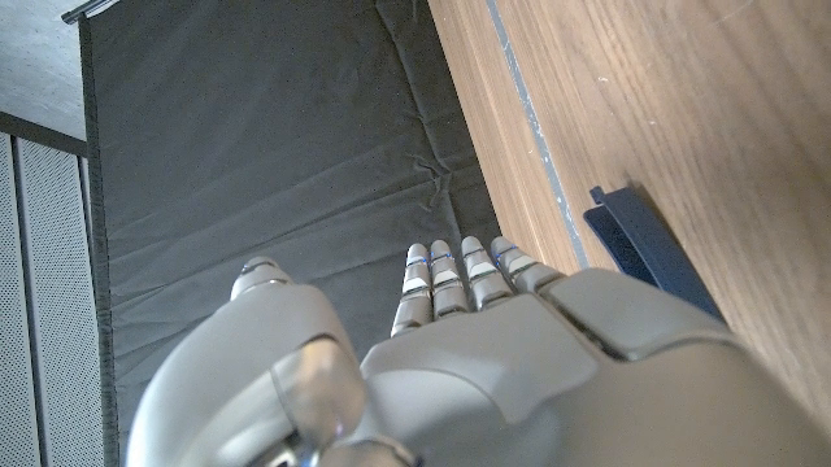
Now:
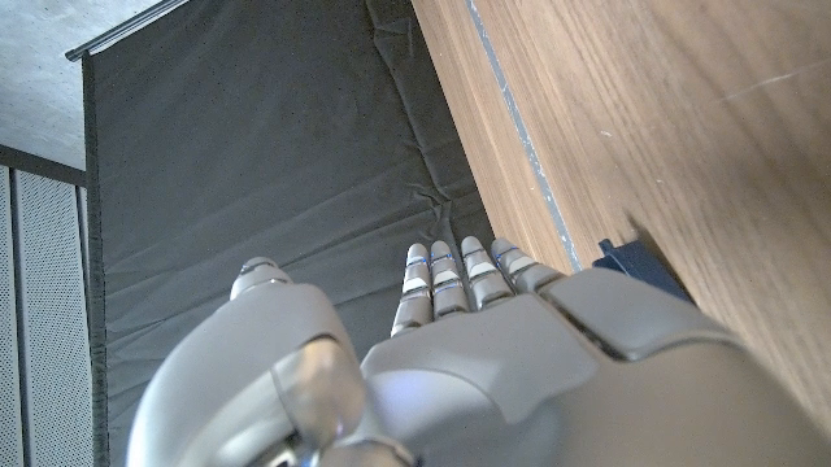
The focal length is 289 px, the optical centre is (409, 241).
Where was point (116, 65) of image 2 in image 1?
[114, 28]
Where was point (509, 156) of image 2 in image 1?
[509, 120]
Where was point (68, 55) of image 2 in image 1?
[64, 17]
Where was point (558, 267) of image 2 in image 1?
[554, 238]
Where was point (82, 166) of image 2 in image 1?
[83, 136]
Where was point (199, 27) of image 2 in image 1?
out of view
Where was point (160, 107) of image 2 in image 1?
[158, 72]
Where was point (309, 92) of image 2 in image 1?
[309, 59]
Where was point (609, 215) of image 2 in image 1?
[603, 167]
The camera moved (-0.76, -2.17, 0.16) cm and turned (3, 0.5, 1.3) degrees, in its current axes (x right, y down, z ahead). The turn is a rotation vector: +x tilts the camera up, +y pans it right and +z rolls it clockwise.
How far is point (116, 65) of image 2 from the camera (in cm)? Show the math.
Match in image 1: (114, 28)
Lens distortion: small, but non-square pixels can throw off triangulation
Estimated depth ~ 75.4 cm
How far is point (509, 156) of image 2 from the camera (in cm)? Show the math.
Match in image 1: (509, 120)
Lens distortion: small, but non-square pixels can throw off triangulation
Estimated depth ~ 34.2 cm
